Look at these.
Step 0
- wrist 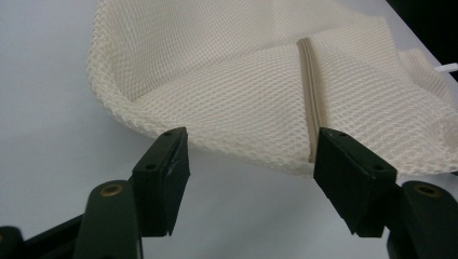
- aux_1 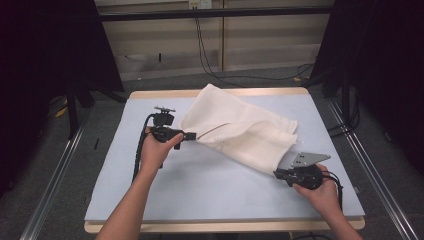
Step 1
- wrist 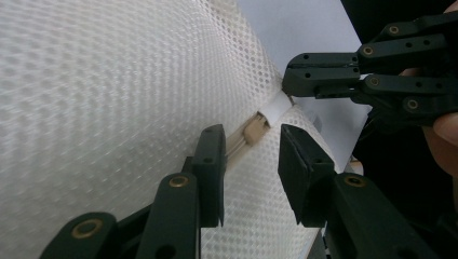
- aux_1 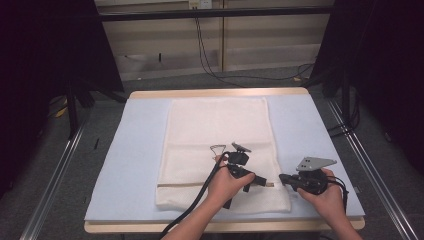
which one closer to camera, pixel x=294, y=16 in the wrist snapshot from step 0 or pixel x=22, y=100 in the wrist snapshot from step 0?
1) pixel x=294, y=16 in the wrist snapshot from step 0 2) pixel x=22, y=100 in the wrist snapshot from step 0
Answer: 2
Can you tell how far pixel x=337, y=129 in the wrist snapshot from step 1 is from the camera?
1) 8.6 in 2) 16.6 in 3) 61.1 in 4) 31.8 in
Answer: 1
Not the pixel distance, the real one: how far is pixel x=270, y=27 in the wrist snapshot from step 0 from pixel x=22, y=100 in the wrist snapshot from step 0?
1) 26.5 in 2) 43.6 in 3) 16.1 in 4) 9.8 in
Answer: 4
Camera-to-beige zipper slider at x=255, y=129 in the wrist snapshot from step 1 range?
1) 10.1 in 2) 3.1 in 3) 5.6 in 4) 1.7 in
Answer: 3
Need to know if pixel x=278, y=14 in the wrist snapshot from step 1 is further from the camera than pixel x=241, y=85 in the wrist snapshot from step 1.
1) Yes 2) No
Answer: 1
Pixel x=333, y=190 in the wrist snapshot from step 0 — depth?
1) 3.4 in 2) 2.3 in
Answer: 1
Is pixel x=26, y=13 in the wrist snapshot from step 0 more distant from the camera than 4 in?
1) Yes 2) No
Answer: 1
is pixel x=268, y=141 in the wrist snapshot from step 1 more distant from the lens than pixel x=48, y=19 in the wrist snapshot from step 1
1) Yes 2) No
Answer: 1
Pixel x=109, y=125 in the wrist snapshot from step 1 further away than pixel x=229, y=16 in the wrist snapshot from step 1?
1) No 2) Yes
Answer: 1
